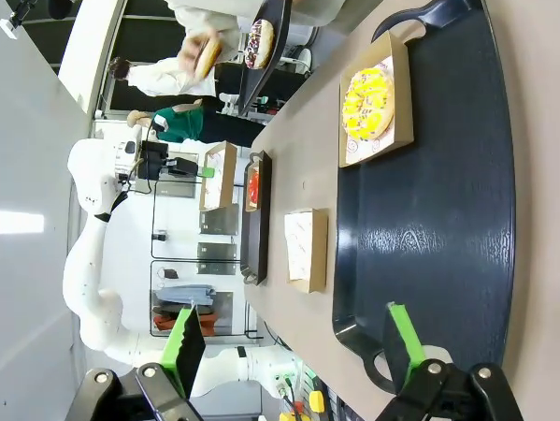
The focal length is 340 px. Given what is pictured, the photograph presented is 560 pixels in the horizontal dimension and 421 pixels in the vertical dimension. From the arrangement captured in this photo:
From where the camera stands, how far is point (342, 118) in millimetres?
446

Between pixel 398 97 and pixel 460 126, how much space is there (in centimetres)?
8.4

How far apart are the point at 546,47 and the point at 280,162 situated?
0.712m

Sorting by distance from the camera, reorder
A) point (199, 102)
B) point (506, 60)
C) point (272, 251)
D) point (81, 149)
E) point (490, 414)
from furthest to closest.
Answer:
point (199, 102)
point (272, 251)
point (81, 149)
point (506, 60)
point (490, 414)

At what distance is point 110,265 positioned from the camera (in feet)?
12.404

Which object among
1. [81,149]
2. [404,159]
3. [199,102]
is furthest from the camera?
[199,102]

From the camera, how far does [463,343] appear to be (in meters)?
0.252

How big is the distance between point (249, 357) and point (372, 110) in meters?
0.896

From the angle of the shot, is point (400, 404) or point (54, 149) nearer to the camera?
point (400, 404)

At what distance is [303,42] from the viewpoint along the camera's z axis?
3144mm

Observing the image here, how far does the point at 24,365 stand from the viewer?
2124mm

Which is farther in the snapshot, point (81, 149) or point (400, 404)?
point (81, 149)

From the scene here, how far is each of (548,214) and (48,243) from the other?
3694 mm

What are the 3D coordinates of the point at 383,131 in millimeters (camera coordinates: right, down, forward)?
(115, -89, 361)

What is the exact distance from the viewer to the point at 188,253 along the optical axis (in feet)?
13.395

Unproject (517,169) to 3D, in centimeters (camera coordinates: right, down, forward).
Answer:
(18.5, -3.3, 21.8)

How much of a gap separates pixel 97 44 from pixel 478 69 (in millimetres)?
4439

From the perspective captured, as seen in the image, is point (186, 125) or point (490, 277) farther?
point (186, 125)

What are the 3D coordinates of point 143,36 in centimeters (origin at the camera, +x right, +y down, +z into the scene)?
(-178.8, -227.0, 379.9)

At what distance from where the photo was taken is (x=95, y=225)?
745 mm

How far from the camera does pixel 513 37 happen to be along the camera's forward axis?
0.211 meters

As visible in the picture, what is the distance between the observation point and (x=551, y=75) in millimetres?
181

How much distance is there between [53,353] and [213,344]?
2003 mm
